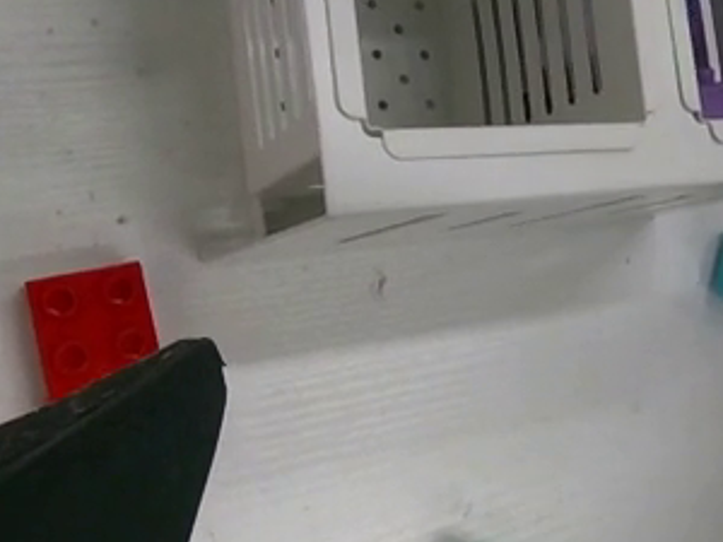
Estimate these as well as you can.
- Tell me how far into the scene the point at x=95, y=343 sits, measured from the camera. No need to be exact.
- 0.29 meters
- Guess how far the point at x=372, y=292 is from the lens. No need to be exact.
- 0.34 meters
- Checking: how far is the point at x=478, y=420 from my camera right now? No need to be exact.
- 0.35 meters
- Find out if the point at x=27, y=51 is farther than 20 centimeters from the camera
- yes
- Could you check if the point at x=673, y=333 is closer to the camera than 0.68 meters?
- yes
